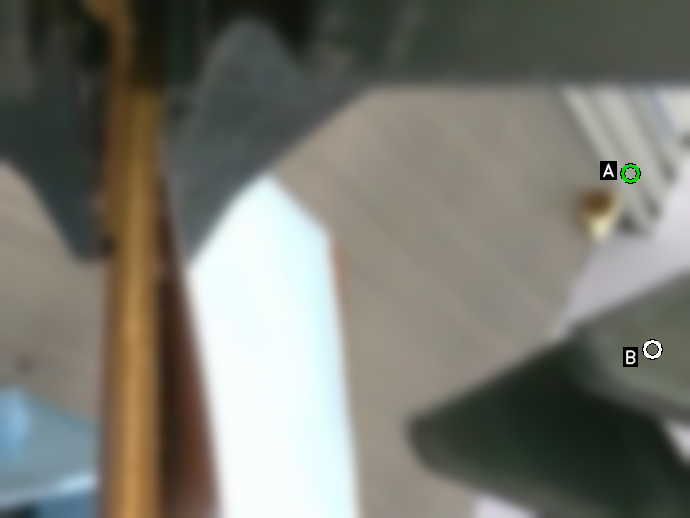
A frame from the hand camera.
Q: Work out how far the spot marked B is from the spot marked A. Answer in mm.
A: It's about 551 millimetres.
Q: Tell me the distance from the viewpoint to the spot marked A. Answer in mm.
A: It's about 733 millimetres away.
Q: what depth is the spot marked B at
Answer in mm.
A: The depth is 202 millimetres.
